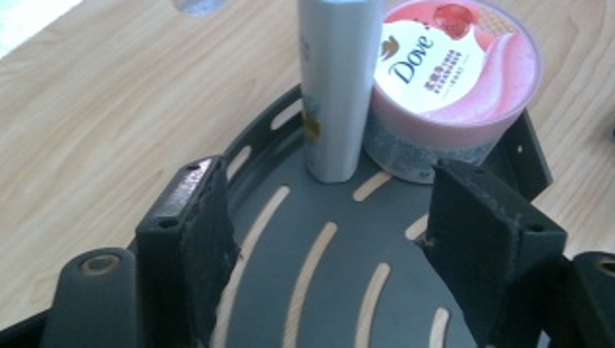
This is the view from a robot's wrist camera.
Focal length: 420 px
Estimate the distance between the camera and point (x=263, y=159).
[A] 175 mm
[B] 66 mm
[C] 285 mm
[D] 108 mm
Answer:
C
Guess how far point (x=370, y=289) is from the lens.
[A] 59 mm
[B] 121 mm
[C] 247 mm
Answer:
C
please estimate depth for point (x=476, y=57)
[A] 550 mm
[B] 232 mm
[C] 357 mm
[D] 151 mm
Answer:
B
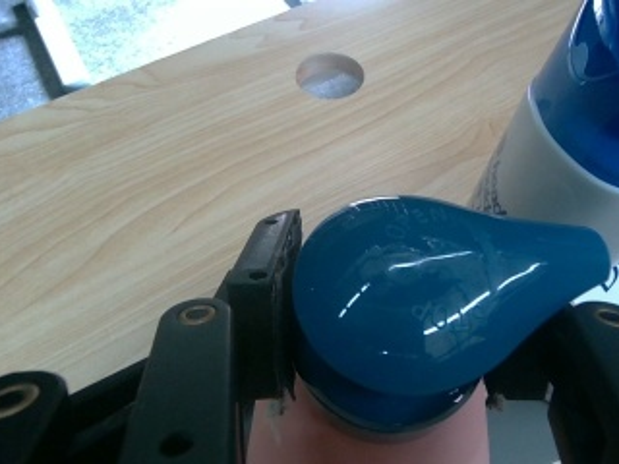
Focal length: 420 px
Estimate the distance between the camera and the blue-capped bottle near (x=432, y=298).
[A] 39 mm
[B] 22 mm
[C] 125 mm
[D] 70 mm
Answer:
D
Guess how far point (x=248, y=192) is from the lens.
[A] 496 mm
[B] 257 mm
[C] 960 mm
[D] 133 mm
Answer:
B
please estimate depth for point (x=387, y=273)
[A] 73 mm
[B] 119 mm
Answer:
A
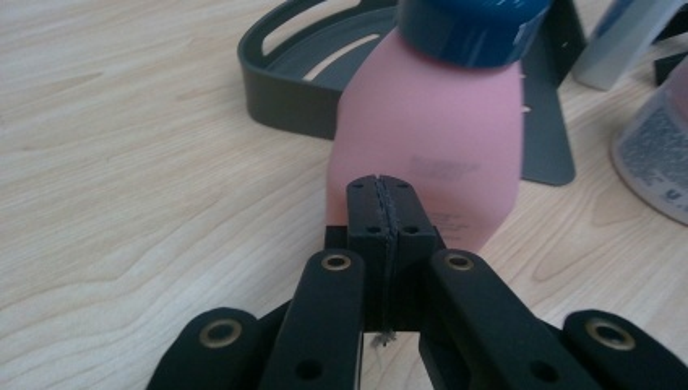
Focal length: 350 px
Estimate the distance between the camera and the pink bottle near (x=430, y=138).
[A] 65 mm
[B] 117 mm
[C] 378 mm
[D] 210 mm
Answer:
B
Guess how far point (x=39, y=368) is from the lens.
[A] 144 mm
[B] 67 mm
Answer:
A
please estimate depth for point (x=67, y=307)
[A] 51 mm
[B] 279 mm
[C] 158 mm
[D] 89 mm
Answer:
C
